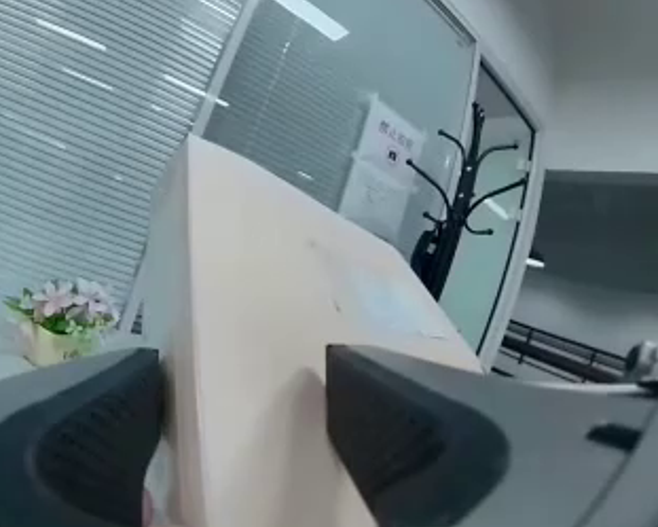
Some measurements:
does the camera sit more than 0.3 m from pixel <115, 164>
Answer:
Yes
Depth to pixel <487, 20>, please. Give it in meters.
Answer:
Around 1.388 m
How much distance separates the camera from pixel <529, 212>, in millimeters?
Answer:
Around 1955 mm
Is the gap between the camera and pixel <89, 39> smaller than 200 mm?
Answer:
No
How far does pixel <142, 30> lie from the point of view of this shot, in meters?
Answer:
Around 0.567 m
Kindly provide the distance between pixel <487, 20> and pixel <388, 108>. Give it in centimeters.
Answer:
Around 101.2 cm
